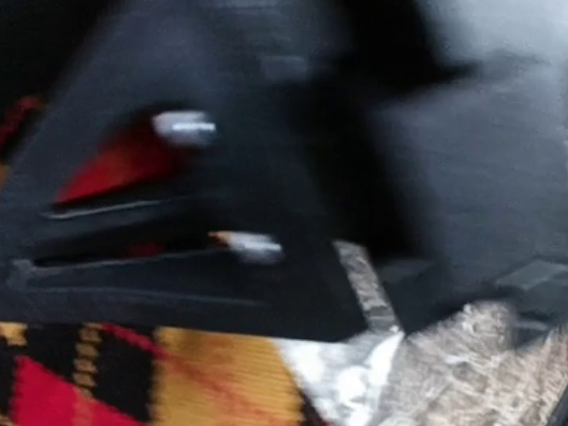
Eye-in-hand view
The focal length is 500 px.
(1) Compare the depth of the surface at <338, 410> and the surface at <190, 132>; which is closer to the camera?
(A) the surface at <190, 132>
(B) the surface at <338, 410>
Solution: (A)
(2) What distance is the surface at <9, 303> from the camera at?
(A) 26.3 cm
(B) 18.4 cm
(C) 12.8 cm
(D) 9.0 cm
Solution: (D)
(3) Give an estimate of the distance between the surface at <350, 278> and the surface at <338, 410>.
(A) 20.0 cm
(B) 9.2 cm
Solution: (B)
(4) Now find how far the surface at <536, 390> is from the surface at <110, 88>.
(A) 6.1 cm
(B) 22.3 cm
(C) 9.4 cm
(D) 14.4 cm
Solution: (B)
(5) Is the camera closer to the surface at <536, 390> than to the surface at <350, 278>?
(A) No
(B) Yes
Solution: (A)
